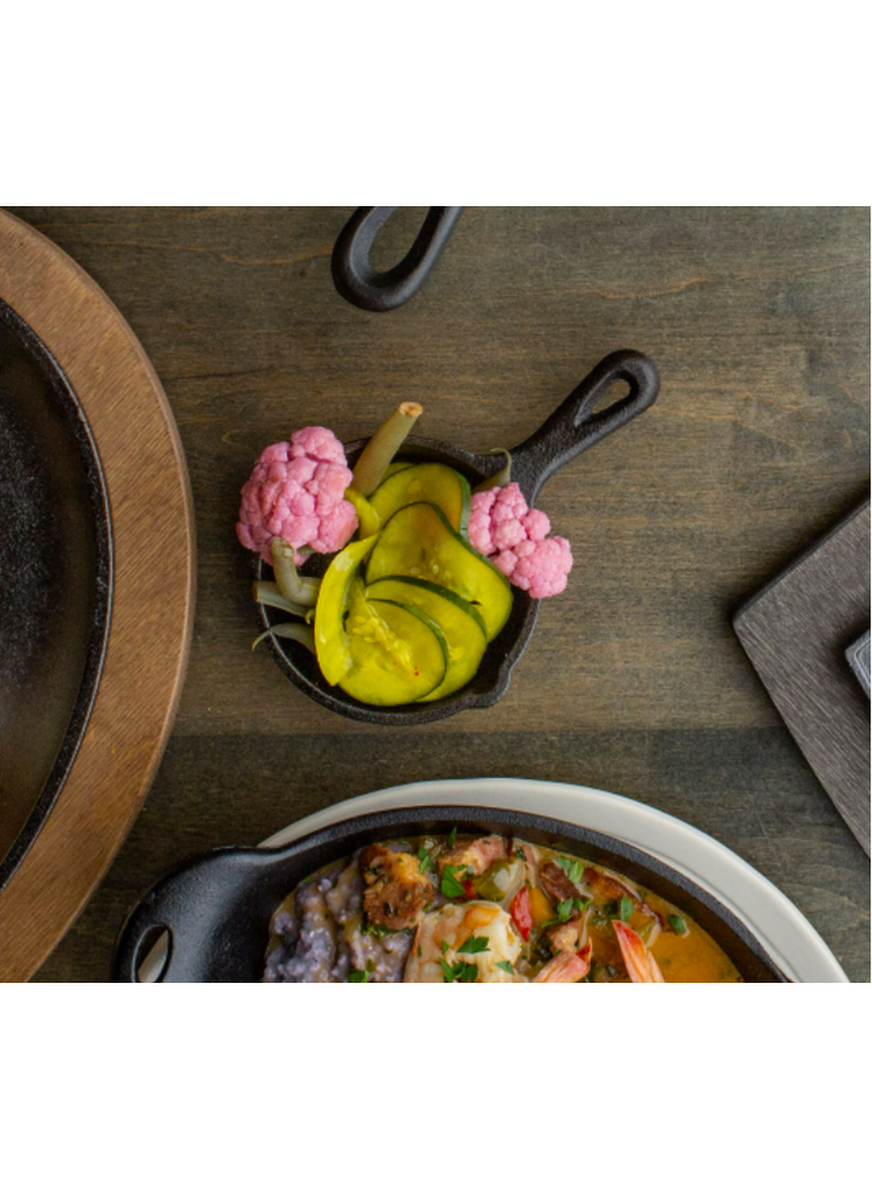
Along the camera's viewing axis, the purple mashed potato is 0.321 m out.
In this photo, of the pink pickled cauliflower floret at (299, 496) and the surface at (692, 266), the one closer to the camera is the pink pickled cauliflower floret at (299, 496).
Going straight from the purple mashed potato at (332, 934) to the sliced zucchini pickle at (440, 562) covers 0.123 m.
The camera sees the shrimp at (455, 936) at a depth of 0.315 m.
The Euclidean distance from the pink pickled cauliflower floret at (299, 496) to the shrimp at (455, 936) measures 0.144 m.
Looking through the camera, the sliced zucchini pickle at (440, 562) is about 0.309 m away.
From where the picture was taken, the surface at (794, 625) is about 0.348 m away.
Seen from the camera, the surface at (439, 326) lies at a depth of 0.356 m.
